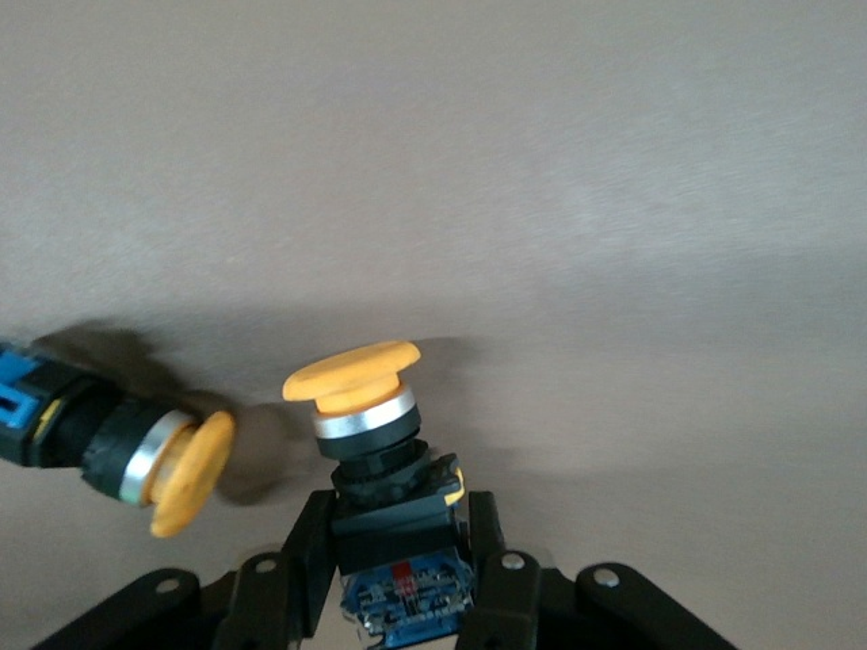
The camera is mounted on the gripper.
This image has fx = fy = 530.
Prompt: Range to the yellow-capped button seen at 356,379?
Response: about 0.13 m

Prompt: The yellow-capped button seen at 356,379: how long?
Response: about 0.03 m

